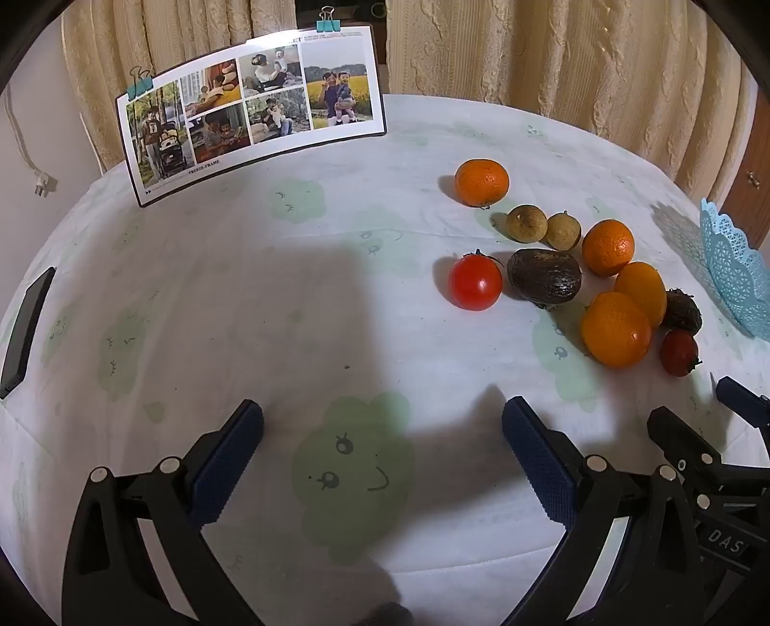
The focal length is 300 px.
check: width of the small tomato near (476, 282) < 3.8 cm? Yes
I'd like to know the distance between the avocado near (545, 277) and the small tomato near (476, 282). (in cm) 3.6 cm
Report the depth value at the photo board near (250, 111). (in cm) 22.6 cm
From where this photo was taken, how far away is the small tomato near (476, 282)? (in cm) 12.9 cm
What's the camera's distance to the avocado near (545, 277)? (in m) 0.126 m
